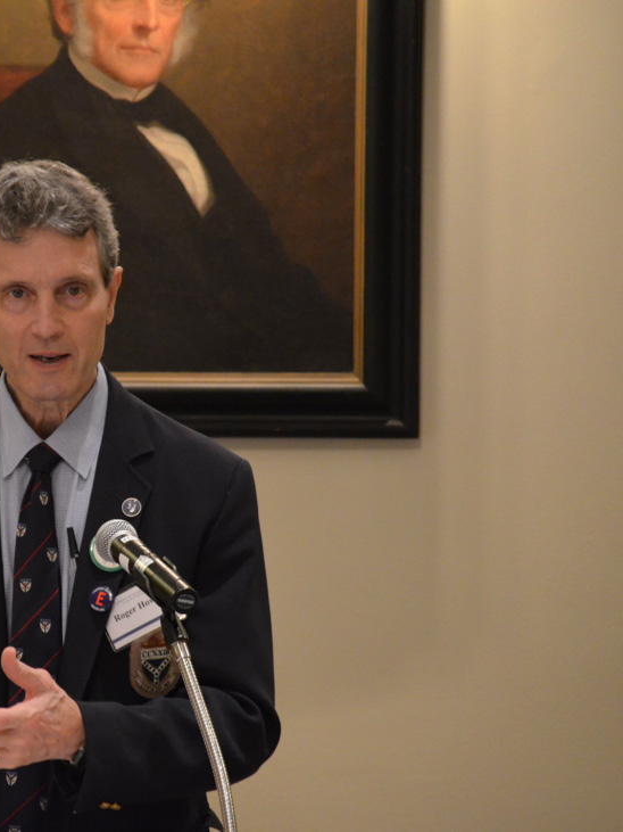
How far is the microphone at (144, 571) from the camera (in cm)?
399.1
